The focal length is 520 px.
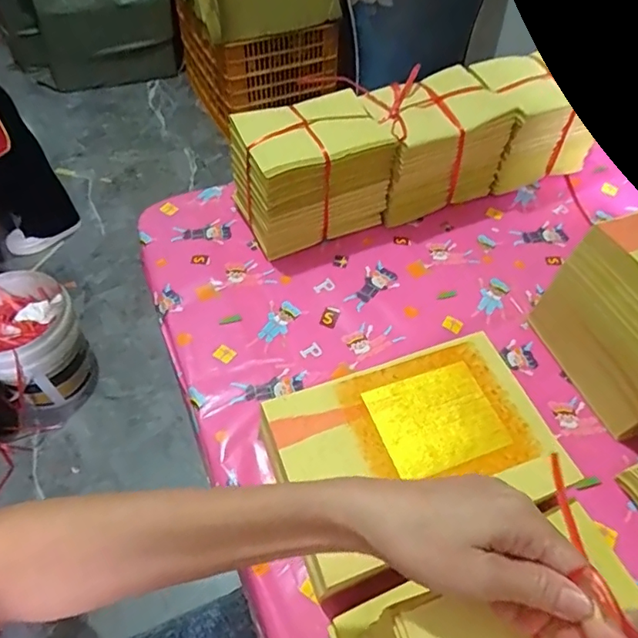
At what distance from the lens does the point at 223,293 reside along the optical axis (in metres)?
0.61

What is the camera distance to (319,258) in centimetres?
64.9

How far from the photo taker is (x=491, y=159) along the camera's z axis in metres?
0.67

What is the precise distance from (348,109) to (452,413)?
14.99 inches

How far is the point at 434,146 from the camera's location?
615mm

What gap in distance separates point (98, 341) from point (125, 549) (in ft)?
4.20

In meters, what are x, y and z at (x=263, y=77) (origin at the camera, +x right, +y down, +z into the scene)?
(-0.190, -0.832, 1.794)

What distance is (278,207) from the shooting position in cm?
58.5

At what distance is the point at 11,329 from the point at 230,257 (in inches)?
34.51

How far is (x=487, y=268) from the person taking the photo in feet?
2.13

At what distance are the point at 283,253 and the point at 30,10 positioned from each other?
1.86 metres

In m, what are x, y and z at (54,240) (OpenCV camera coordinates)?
(-0.835, -0.249, 1.644)

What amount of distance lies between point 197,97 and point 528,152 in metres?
1.76

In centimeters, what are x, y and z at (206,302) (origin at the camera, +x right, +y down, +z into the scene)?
(-12.9, -1.9, 60.2)

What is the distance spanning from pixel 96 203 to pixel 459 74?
1420 mm

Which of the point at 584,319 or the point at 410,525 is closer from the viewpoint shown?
the point at 410,525

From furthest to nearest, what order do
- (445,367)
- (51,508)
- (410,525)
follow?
(445,367), (51,508), (410,525)

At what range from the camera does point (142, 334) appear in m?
1.46

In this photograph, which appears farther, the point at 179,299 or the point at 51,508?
the point at 179,299

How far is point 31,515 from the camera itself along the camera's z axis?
29.6 cm

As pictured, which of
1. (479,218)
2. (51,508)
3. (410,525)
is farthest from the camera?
(479,218)

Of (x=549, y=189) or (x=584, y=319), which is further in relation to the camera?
(x=549, y=189)

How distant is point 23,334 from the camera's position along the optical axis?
1264 mm
